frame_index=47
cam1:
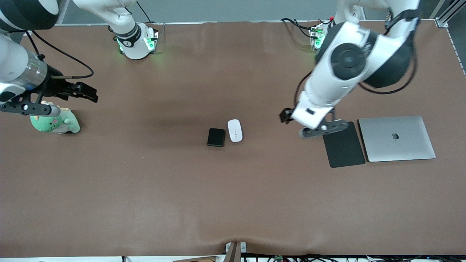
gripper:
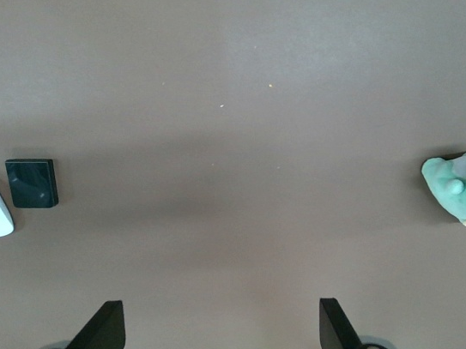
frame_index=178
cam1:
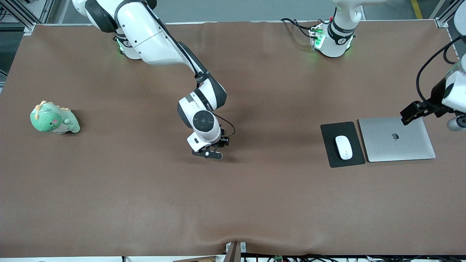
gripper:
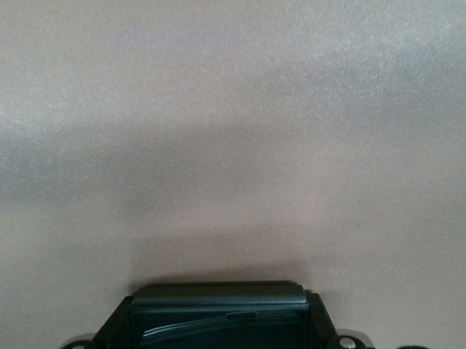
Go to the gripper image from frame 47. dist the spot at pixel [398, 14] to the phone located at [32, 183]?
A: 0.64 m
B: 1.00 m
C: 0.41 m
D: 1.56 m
A
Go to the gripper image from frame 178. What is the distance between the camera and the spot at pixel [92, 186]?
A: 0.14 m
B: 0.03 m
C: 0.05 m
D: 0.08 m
A
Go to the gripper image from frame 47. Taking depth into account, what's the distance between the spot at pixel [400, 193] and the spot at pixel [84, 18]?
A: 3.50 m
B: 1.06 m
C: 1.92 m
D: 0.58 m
D
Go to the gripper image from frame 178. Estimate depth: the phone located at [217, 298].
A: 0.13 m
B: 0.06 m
A
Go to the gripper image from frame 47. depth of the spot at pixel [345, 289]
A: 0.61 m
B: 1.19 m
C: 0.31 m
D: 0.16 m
A
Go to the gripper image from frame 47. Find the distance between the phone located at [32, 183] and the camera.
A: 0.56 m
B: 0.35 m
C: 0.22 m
A
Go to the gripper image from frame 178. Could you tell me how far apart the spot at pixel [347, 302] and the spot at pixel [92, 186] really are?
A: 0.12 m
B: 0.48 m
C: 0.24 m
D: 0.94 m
A
